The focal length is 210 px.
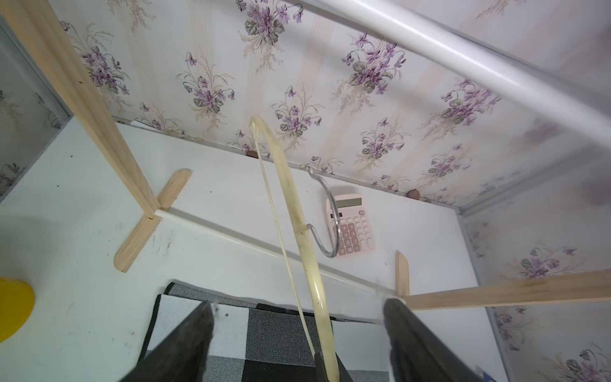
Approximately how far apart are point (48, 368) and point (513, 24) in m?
0.873

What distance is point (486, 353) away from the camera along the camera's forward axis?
1.712ft

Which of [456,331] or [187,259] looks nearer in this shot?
[187,259]

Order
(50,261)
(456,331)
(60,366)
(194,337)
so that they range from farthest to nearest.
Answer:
(456,331) → (50,261) → (60,366) → (194,337)

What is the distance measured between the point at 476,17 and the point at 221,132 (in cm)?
56.2

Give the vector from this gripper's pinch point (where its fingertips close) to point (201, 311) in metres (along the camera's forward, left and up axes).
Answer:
(-0.010, 0.040, 0.004)

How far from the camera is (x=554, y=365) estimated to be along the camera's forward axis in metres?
0.504

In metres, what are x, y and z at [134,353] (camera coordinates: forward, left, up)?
(0.352, 0.275, -0.255)

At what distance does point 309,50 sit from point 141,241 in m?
0.476

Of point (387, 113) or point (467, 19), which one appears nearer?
point (467, 19)

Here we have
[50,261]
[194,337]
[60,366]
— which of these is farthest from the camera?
[50,261]

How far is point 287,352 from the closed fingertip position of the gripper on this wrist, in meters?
0.389

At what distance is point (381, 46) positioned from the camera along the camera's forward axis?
15.52 inches

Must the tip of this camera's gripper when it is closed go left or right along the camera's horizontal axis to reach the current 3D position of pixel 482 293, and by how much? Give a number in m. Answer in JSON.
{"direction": "right", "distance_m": 0.292}

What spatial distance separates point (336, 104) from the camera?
49.6cm

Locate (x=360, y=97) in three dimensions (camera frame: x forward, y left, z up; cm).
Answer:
(47.9, -13.3, 19.1)

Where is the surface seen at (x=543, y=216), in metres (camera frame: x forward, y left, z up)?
(0.579, -0.655, -0.071)

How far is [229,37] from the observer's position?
0.402 meters

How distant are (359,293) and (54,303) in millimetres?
567

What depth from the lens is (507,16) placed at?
1.096 feet

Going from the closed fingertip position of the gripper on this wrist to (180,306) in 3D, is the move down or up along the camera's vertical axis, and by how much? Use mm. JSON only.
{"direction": "down", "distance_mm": 150}

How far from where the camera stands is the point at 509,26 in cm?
34.3

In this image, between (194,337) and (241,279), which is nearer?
(194,337)

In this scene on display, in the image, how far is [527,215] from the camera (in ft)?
1.997

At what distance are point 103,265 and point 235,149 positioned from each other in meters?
0.371

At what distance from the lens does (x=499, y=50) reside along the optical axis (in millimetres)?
369

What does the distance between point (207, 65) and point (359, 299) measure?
1.923 ft
